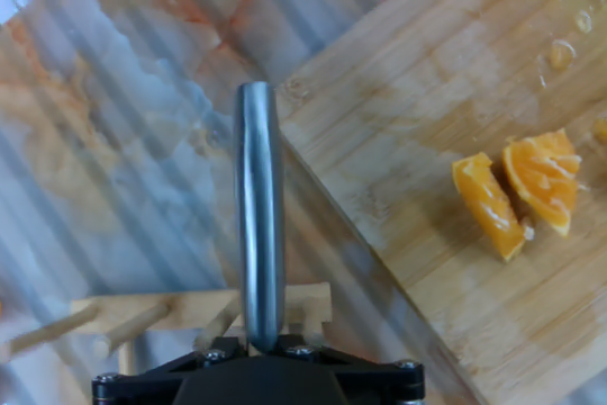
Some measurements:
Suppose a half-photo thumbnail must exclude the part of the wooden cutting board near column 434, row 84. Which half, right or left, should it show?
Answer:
left
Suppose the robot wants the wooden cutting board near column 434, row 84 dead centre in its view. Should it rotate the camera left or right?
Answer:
right
